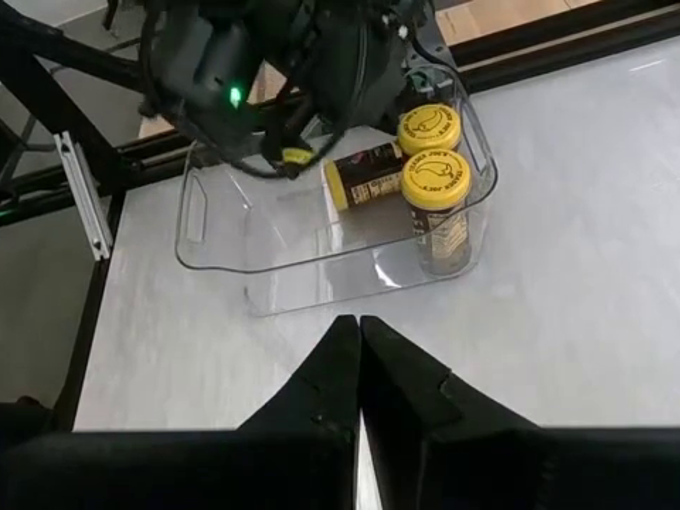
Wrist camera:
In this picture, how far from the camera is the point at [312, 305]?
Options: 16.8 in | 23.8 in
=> 16.8 in
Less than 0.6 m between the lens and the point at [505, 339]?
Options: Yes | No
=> Yes
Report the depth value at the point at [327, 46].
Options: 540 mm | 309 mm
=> 309 mm
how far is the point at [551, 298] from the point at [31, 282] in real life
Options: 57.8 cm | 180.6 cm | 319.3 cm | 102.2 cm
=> 180.6 cm
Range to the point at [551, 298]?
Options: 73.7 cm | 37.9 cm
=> 37.9 cm
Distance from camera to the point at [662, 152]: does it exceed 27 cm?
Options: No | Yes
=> Yes
